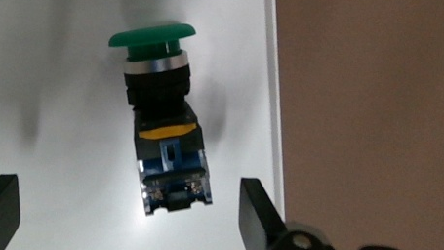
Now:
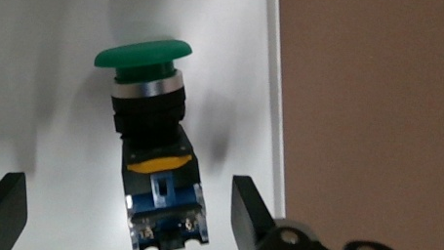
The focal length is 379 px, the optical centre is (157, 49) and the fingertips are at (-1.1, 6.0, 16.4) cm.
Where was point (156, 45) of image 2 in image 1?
[163, 28]
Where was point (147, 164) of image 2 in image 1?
[156, 131]
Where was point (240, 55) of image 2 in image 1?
[242, 39]
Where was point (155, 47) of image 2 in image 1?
[163, 29]
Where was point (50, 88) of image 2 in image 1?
[68, 67]
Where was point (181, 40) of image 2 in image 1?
[186, 23]
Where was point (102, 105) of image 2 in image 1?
[116, 84]
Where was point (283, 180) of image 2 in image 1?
[281, 159]
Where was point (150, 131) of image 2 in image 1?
[159, 103]
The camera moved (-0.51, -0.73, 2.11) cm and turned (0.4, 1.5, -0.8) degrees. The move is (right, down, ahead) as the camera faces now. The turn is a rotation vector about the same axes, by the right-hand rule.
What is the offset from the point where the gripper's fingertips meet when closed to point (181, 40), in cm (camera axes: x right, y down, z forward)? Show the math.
In image 1: (186, 23)
Lens distortion: small
Without the rotation = (186, 23) rotated by (-0.4, -1.5, 0.8) degrees = (176, 26)
Parallax in y = 26 - 40 = -14 px
Pixels from centre = 26 - 49 = -23 px
Depth = (focal length * move down - pixels from centre * move ahead) / parallax = (379 * (-0.73) - (-23) * 2.11) / (-14) = (-276.67 - (-48.53)) / (-14) = -228.14 / (-14) = 16.3 cm
Right of the camera = (x - centre x) * depth / focal length = (181 - 157) * 16.3 / 379 = 1.0 cm
Down from the camera = (y - centre y) * depth / focal length = (40 - 49) * 16.3 / 379 = -0.4 cm
From the fingertips = (right, down, depth) - fingertips = (1.0, -0.4, 16.3) - (-1.1, 6.0, 16.4) = (2.1, -6.4, -0.1) cm
Between the fingers? no
